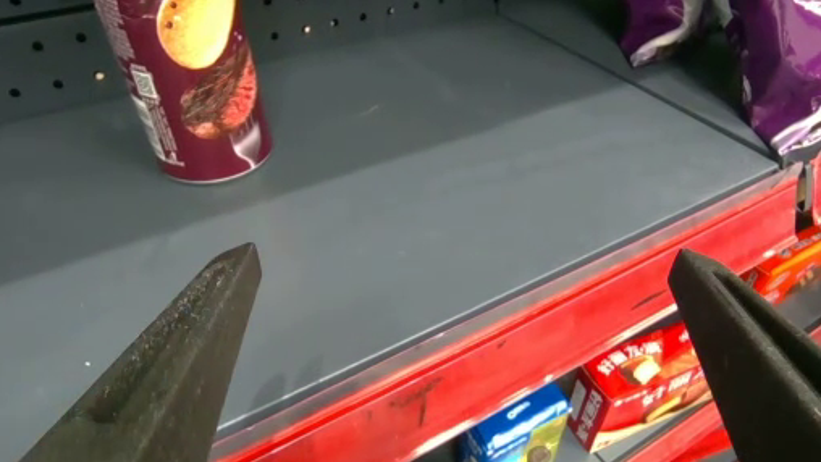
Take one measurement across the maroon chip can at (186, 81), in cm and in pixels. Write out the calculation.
Actual span: about 5.8 cm
Edges: (131, 96), (253, 64)
Span in pixels = sqrt((253 - 131)^2 + (96 - 64)^2) = 126 px
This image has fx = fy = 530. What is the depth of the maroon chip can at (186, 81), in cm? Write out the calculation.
Distance from the camera = focal length * actual span / span in pixels = 530 * 5.8 / 126 = 24.4 cm
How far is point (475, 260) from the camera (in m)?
0.252
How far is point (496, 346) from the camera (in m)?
0.230
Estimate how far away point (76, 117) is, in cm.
32.0
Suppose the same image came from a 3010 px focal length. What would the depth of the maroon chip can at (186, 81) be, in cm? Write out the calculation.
Distance from the camera = focal length * actual span / span in pixels = 3010 * 5.8 / 126 = 138.6 cm
